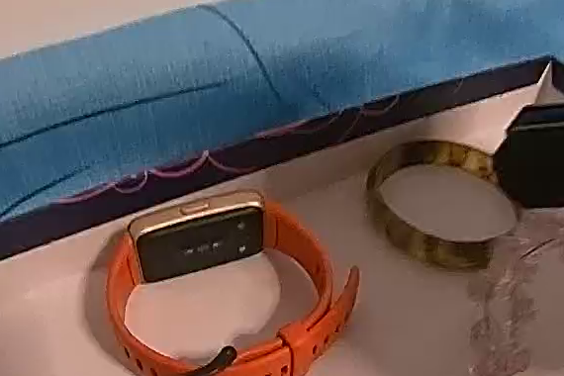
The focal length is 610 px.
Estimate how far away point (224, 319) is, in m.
0.18
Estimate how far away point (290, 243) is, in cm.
18.8
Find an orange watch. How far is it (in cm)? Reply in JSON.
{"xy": [197, 235], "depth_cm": 18.6}
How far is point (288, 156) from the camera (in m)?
0.21
